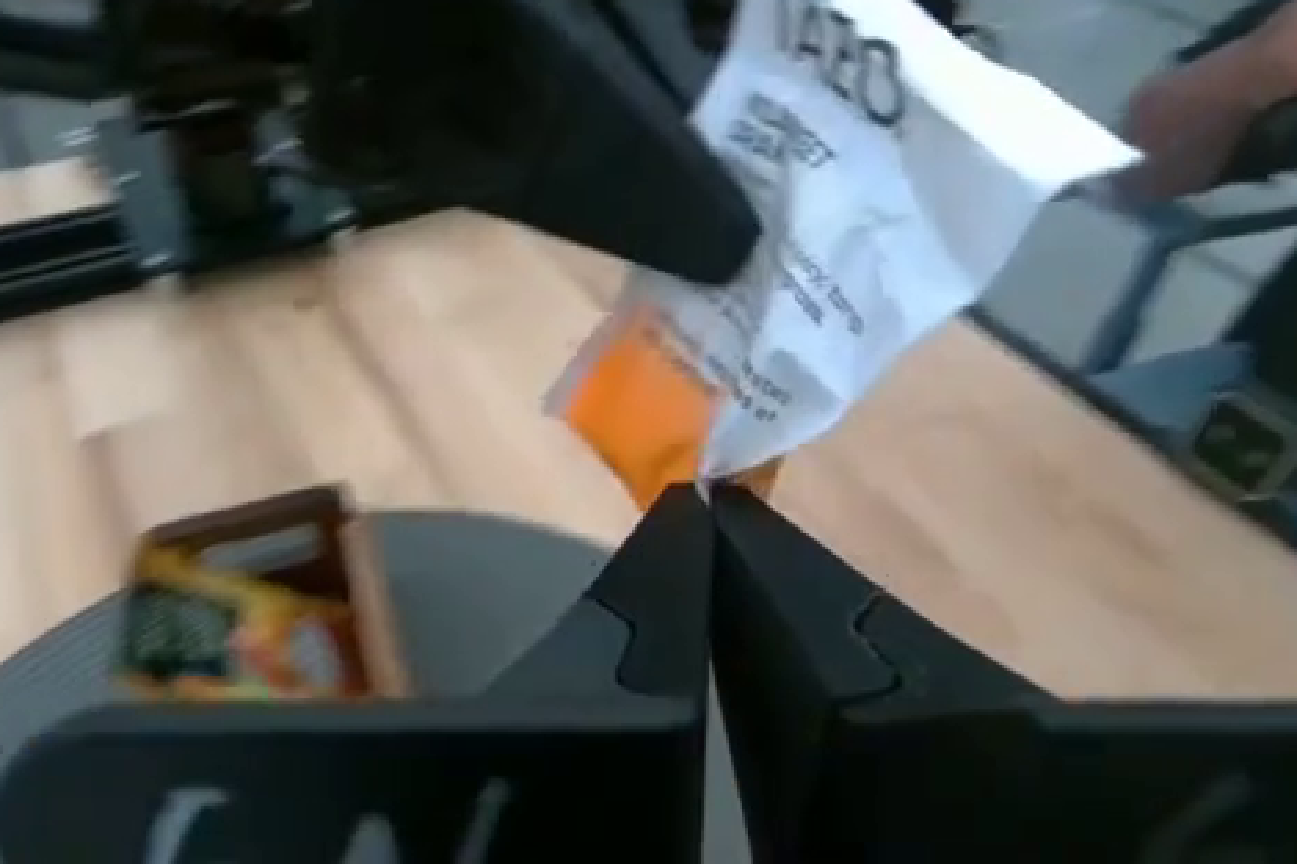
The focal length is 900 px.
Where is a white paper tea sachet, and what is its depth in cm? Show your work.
Position in the image: (901, 147)
Edge pixels: (634, 492), (951, 37)
Size in the image = √((951 - 634)² + (492 - 37)²) = 555 px
Actual size ≈ 7.3 cm
Depth = focal length × actual size / size in the image = 900 × 7.3 / 555 = 11.8 cm
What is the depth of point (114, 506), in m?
0.40
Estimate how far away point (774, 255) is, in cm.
11.9
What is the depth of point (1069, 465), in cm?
46.0
